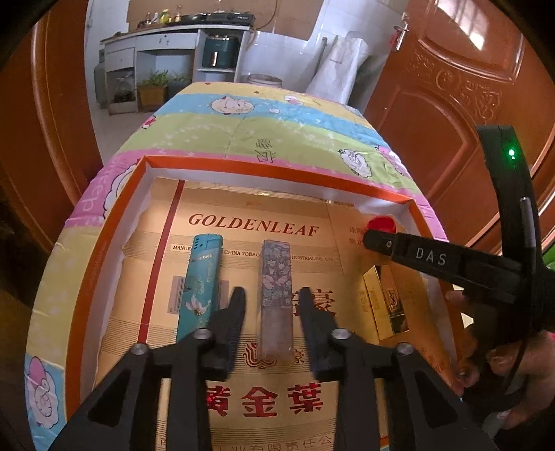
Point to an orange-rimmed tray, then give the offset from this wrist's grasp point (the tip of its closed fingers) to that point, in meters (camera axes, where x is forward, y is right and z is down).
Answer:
[278,171], offset (0.060, 0.004, -0.096)

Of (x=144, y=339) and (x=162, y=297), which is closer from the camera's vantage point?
(x=144, y=339)

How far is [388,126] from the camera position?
0.747 metres

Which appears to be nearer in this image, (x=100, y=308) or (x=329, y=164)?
(x=100, y=308)

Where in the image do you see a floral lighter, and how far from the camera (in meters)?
(276,295), 0.127 meters

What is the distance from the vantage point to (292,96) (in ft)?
1.484

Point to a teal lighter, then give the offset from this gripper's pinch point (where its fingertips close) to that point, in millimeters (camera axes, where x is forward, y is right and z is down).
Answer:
(200, 284), offset (-3, -46, -5)

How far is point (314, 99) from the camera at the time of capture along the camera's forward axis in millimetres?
476

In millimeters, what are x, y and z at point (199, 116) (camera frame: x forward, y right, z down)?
(298, -124, -200)

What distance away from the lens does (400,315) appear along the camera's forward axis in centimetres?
13.5

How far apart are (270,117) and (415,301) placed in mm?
348

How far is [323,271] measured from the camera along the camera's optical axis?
16.8 cm

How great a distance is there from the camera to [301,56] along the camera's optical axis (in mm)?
1386

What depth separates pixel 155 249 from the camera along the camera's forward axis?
0.482ft

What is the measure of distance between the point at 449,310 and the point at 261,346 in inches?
7.15

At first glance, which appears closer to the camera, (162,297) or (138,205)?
(162,297)

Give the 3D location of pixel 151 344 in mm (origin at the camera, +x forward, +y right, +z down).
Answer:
(106, -77, 67)

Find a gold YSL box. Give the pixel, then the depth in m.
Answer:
[385,302], 0.141 m

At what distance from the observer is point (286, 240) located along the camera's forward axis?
178 mm

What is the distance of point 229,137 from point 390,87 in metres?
0.887

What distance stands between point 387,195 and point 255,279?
0.572ft
